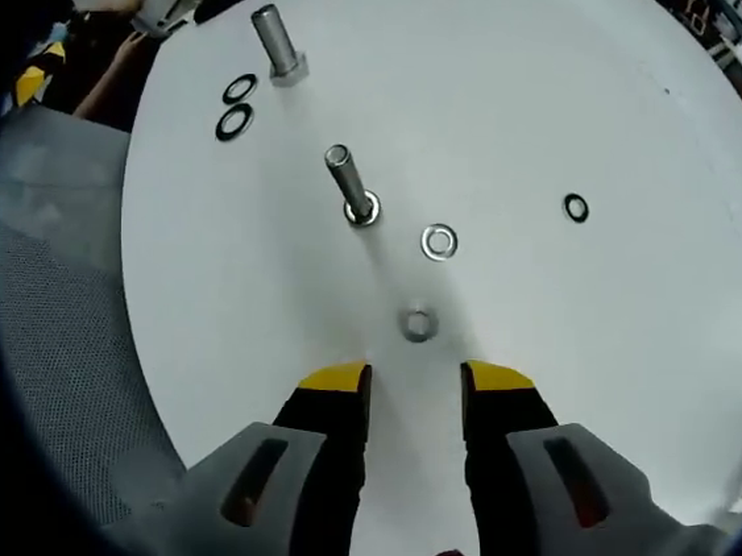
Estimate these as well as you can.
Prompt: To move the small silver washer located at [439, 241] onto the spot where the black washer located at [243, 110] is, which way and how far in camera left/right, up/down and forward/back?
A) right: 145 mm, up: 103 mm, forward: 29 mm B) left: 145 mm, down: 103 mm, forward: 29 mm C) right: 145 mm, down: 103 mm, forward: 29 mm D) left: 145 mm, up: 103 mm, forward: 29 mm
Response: D

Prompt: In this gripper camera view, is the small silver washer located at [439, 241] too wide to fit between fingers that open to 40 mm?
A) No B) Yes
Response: A

